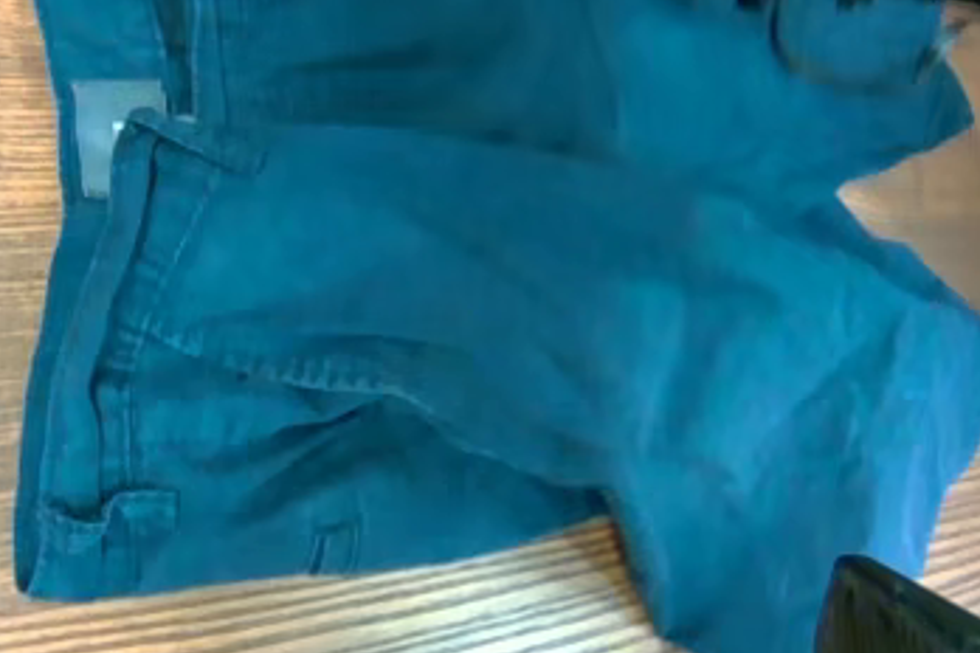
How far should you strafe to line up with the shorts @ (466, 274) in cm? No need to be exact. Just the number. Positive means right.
3
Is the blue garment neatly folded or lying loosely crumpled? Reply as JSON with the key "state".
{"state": "loosely crumpled"}
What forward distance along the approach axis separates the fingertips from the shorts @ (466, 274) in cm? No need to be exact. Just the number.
21
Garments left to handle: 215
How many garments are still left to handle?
There are 215 garments left to handle.
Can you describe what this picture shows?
A rumpled teal-blue garment with a waistband and belt loops lies on a striped wood-grain surface, with dark gripper parts visible at the edges.
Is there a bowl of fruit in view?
No, there is no bowl of fruit in view.
